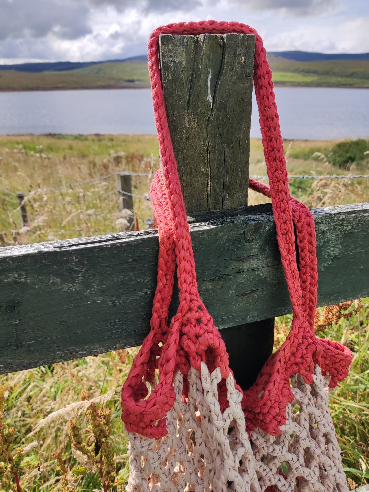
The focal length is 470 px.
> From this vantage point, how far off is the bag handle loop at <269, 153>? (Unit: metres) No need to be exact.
0.59 metres.
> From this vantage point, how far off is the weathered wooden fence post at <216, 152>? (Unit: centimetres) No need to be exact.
55 centimetres.
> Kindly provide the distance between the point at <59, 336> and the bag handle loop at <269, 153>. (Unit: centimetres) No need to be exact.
33 centimetres.
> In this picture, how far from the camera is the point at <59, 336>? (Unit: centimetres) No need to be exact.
52 centimetres.
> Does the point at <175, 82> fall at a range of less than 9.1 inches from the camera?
No.
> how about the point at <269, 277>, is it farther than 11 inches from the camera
Yes.
